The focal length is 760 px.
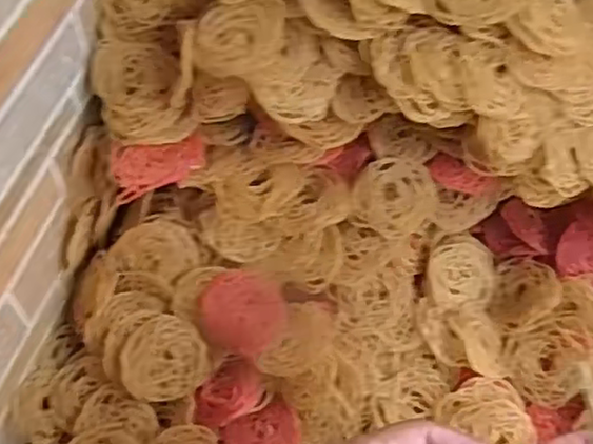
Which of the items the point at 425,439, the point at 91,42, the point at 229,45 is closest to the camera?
the point at 425,439

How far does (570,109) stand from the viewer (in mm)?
549

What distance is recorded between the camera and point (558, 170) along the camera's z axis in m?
0.55

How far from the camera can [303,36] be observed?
1.734 feet

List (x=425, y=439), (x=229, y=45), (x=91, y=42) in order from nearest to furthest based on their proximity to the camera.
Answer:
(x=425, y=439), (x=229, y=45), (x=91, y=42)

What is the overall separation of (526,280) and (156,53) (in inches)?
13.53

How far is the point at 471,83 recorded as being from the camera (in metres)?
0.52

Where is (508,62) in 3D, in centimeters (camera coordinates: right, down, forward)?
(14.9, -11.2, 52.7)

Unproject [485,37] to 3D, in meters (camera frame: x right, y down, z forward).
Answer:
(0.132, -0.129, 0.524)

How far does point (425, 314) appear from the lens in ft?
1.95

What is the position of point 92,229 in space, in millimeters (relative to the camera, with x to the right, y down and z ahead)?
(-160, 6, 602)

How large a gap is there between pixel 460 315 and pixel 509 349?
0.170 feet

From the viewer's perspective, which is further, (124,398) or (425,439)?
(124,398)

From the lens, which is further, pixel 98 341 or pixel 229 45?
pixel 98 341

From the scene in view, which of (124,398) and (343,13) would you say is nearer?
(343,13)

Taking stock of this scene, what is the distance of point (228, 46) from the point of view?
517 millimetres

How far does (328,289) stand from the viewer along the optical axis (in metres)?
0.59

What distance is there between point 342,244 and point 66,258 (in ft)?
0.69

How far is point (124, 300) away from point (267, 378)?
0.12 m

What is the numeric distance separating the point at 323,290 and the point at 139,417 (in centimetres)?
16.7

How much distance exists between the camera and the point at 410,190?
1.900ft

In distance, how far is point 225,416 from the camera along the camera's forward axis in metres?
0.56

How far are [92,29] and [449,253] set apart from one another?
32.6 centimetres
